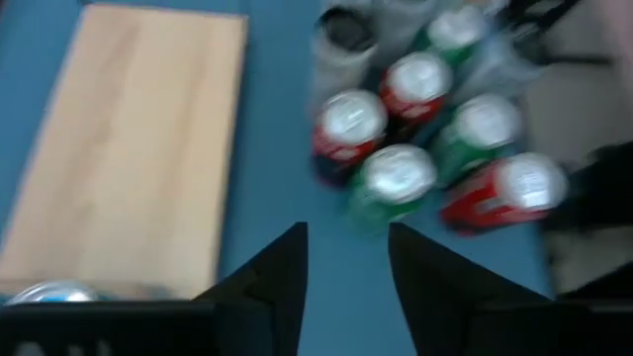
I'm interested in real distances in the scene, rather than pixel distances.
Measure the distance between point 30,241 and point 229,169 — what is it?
0.20 metres

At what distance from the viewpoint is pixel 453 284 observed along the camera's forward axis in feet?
0.21

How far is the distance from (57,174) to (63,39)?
21.8cm

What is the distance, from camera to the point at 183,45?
391mm

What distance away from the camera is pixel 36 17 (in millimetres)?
424

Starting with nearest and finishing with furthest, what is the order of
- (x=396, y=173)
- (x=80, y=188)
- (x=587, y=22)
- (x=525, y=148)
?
(x=396, y=173), (x=80, y=188), (x=525, y=148), (x=587, y=22)

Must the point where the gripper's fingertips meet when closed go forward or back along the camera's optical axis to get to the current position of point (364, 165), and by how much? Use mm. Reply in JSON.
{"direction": "forward", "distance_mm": 179}

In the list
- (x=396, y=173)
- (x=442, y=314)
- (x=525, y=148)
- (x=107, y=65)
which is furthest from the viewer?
(x=525, y=148)

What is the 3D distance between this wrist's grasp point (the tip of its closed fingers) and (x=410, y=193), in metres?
0.18

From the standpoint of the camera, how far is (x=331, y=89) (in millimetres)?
328

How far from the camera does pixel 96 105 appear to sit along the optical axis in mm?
350

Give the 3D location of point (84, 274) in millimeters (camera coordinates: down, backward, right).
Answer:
(86, -292, -216)

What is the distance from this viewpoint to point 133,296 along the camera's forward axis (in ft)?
0.96

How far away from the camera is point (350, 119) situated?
295mm

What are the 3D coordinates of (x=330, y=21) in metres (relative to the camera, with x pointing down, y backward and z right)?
(-0.147, -0.294, 0.011)

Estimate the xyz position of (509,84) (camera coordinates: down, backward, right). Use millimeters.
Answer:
(-96, -316, 190)

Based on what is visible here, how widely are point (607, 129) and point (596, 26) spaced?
72.4cm

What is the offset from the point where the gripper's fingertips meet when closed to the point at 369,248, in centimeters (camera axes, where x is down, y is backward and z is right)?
(6.1, -27.1, 4.9)

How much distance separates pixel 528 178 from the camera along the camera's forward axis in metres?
0.30

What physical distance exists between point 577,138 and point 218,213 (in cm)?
184.4

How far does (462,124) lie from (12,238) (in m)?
0.44

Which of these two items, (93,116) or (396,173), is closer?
(396,173)

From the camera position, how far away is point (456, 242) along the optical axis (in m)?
0.39

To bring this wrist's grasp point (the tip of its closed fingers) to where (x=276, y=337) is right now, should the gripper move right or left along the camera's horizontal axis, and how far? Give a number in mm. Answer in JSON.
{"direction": "left", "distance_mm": 18}

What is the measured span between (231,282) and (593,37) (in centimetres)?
252.9

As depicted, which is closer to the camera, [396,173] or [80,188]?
[396,173]

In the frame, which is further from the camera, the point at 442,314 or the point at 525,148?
the point at 525,148
